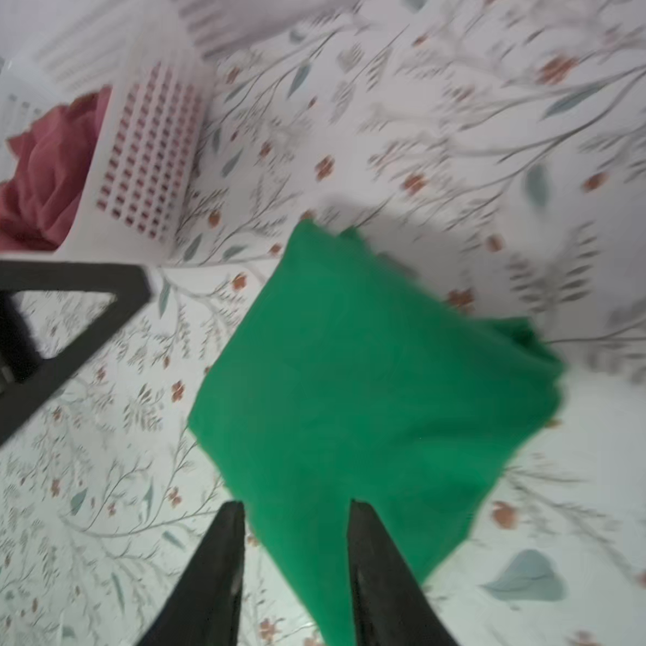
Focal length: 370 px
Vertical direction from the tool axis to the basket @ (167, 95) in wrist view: up
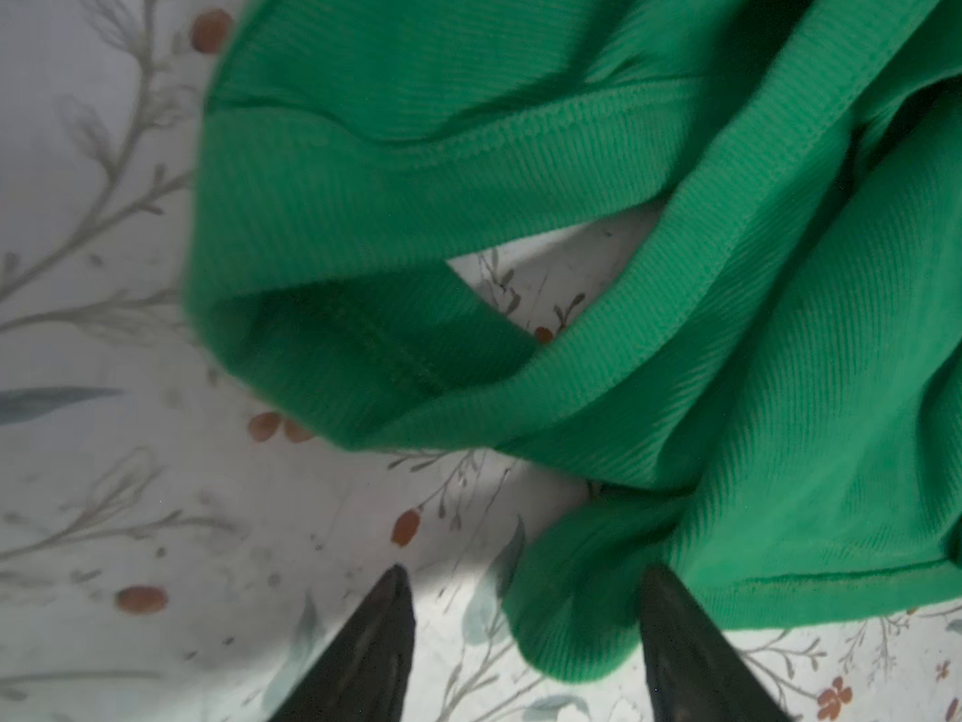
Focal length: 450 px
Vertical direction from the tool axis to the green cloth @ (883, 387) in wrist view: up
